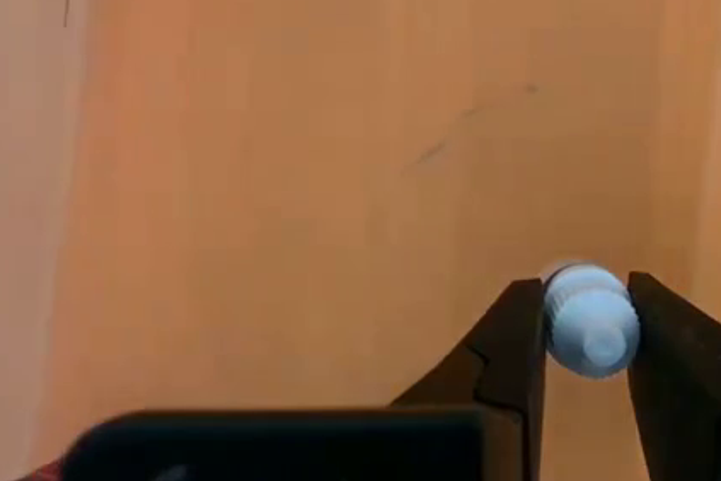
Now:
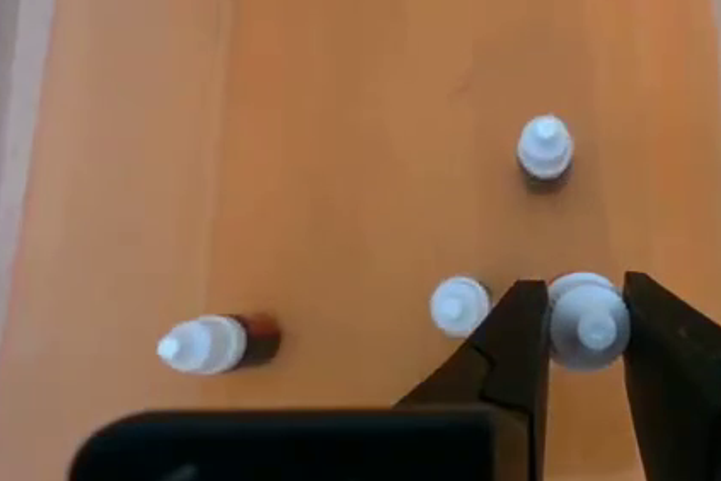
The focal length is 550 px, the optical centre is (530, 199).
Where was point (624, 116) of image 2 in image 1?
[692, 236]
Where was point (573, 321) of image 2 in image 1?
moved
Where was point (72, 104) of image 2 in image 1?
out of view
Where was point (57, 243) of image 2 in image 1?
out of view
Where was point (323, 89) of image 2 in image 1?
[231, 122]
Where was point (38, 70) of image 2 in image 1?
out of view
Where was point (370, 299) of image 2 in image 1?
hidden
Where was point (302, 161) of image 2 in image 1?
[193, 232]
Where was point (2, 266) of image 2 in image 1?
out of view
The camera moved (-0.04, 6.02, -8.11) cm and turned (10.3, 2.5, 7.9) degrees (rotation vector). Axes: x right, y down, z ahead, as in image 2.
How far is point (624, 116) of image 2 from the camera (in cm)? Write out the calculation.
Same point in image 1: (692, 236)
Lens distortion: small
Corrected for the turn = (692, 236) rotated by (-10.3, -2.5, -7.9) degrees = (680, 315)
Parallax in y = 315 - 116 = 199 px
Pixels from centre = 315 - 199 = 116 px
Depth = (focal length × move down - pixels from centre × move ahead) / parallax = (550 × 6.02 - 116 × (-8.11)) / 199 = (3311 - (-940.76)) / 199 = 4251.76 / 199 = 21.4 cm
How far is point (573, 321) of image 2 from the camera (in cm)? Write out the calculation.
Same point in image 1: it moved, so can't triangulate
Depth by eye ≈ 9.1 cm
